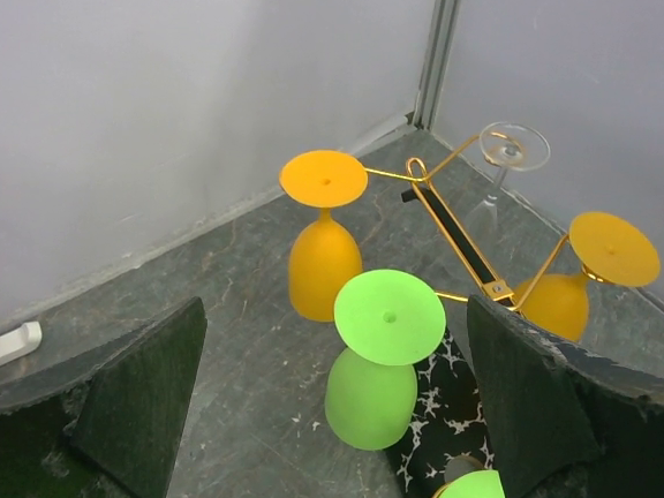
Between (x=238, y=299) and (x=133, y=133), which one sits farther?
(x=238, y=299)

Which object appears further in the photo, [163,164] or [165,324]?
[163,164]

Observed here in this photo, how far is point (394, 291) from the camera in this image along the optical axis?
1.043ft

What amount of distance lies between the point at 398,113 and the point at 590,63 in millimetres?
354

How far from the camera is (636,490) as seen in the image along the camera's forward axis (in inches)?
2.56

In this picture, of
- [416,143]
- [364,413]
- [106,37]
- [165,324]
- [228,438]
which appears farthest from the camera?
[416,143]

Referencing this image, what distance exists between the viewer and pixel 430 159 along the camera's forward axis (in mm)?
839

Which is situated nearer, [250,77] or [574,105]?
[250,77]

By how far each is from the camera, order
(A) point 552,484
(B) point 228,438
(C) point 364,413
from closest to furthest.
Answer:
(A) point 552,484, (C) point 364,413, (B) point 228,438

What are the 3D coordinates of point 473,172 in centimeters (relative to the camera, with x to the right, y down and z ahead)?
(26.0, -14.1, 82.0)

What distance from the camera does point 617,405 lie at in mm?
67

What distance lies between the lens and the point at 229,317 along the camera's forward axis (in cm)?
63.3

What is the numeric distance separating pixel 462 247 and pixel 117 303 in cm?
50.4

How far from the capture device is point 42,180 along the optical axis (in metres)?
0.517

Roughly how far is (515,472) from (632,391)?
48 millimetres

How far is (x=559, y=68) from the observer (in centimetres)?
65.3

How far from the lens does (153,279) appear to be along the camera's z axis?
66.9cm

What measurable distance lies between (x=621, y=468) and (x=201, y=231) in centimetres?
70.1

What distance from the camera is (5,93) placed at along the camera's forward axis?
439 millimetres

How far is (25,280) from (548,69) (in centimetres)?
79.7

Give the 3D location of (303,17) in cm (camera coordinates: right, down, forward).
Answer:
(-3.7, -30.7, 59.1)

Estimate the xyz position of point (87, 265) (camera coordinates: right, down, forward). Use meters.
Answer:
(-0.344, 0.023, 0.635)

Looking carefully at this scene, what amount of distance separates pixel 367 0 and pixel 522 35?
246mm
